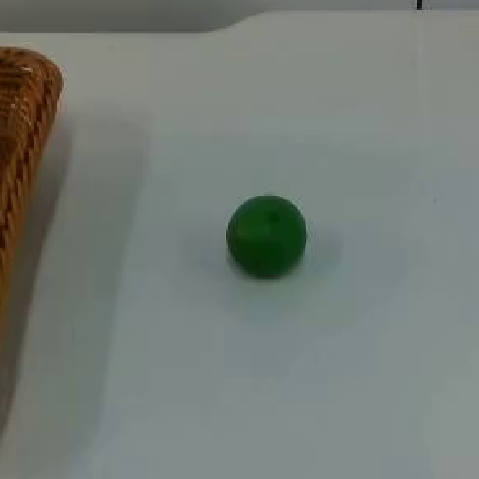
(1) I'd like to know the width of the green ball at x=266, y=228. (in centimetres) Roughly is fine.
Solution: 4 cm or so.
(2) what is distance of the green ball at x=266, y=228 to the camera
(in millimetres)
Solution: The green ball at x=266, y=228 sits about 531 mm away.
